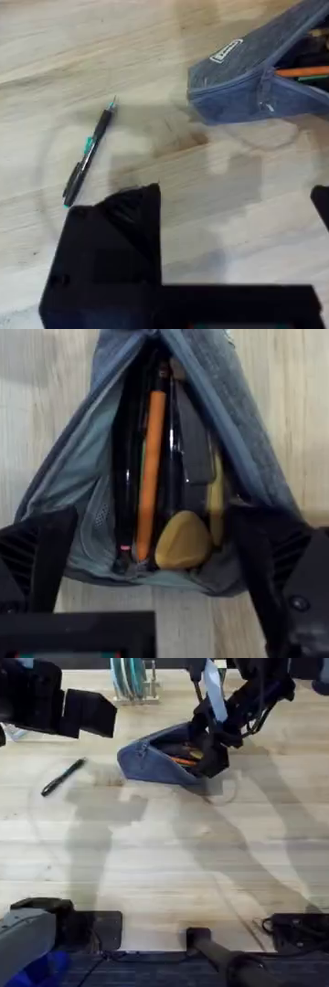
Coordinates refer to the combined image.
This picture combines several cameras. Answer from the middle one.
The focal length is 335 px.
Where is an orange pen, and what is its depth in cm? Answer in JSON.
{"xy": [149, 466], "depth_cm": 21.6}
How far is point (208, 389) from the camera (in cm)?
19.3
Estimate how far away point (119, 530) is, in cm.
23.2
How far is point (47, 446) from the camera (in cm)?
26.3
